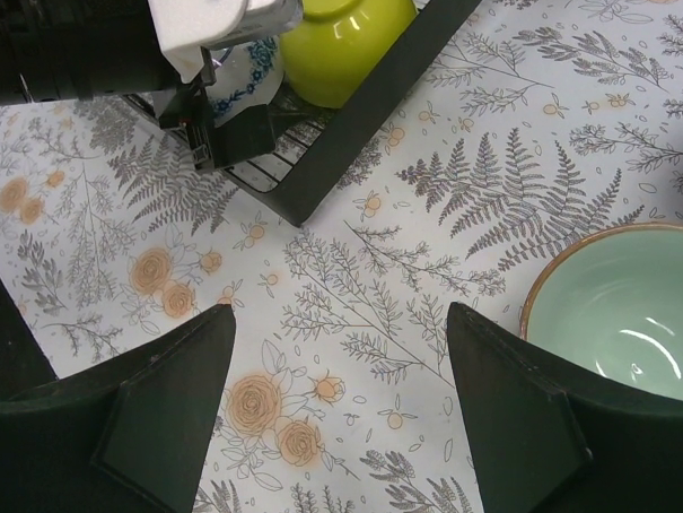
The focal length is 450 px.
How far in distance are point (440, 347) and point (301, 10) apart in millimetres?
202

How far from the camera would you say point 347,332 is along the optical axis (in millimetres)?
297

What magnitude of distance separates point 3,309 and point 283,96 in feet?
1.052

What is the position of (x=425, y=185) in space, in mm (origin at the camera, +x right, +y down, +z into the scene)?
(59, -50, 316)

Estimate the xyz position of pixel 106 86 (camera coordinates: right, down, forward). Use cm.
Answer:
(-10.7, -7.7, 20.0)

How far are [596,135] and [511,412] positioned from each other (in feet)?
0.868

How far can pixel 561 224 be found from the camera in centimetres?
27.9

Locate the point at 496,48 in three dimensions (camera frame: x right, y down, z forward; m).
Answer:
(0.119, -0.160, 0.337)

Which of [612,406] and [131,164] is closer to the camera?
[612,406]

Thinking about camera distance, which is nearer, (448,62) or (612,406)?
(612,406)

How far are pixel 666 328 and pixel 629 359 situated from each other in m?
0.025

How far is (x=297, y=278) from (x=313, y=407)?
9.0 cm

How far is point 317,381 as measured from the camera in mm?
292

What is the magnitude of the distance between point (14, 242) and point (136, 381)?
446 millimetres

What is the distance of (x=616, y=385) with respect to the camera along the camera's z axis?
8.1 cm

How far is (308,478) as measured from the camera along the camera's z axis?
273mm

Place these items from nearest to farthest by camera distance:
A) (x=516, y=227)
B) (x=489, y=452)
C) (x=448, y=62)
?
(x=489, y=452) → (x=516, y=227) → (x=448, y=62)

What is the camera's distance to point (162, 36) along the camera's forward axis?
0.464 ft

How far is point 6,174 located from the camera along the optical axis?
0.467 m

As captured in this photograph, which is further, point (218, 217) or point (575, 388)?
point (218, 217)

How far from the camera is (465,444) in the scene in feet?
0.832

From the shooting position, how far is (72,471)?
63 millimetres

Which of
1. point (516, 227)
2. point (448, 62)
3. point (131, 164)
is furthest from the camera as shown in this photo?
point (131, 164)
